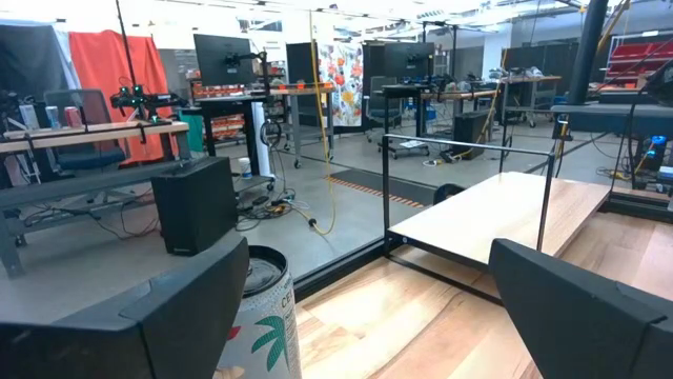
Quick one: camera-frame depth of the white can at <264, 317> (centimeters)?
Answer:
16.9
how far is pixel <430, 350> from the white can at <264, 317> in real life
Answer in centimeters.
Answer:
22.4
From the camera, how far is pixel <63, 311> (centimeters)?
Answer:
178.0
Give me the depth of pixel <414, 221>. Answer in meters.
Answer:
0.519
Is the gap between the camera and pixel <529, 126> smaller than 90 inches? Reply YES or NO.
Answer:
NO.
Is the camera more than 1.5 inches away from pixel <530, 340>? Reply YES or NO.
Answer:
YES.
